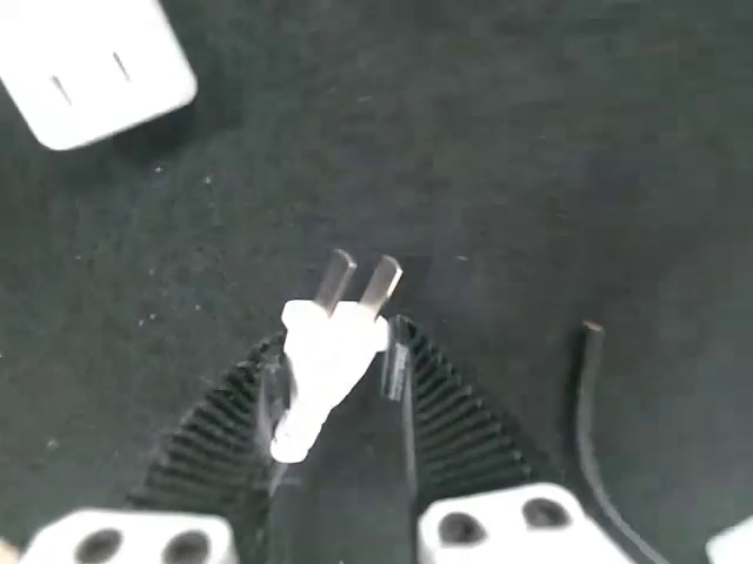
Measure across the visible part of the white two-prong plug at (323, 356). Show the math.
Physical size ~ 2.1 cm
Endpoints: (284, 349), (369, 366)
Size in the image = sqrt((369 - 284)**2 + (366 - 349)**2) = 87 px
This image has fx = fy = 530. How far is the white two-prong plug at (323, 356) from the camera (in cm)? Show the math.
Distance from the camera = focal length * physical size / size in the image = 530 * 2.1 / 87 = 12.8 cm
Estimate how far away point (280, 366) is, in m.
0.116
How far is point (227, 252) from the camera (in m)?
0.138
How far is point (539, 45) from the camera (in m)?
0.130
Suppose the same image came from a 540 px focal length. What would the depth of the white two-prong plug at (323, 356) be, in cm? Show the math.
Distance from the camera = focal length * physical size / size in the image = 540 * 2.1 / 87 = 13.0 cm
